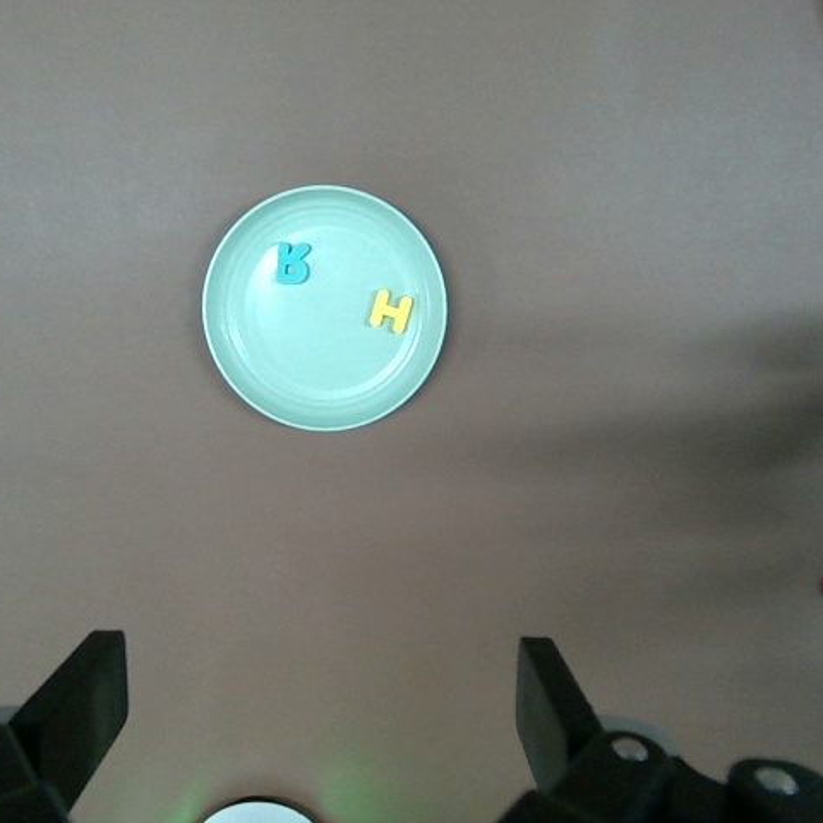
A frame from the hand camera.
Operator: The distance from the gripper fingertips to the mint green plate at pixel column 324, row 384 is what? Answer in millimetres.
Robot: 425 mm
